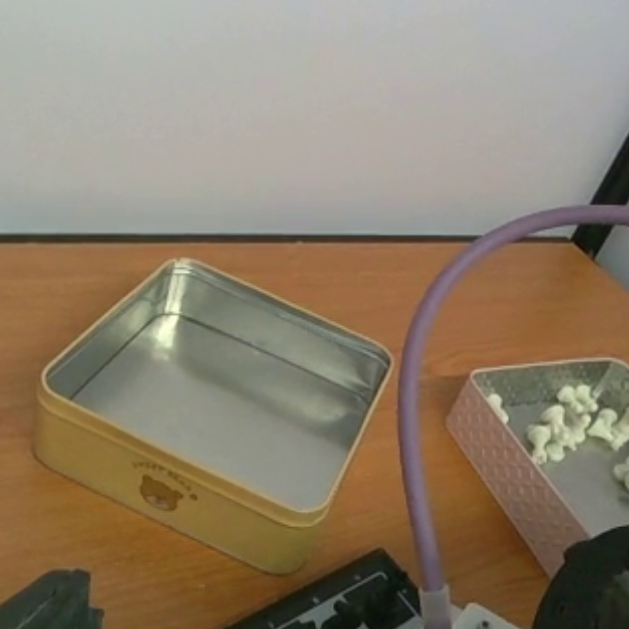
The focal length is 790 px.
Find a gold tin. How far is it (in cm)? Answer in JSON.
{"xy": [210, 404], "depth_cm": 54.7}
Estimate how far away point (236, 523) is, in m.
0.44
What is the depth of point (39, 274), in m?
0.61
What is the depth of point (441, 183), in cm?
85.2
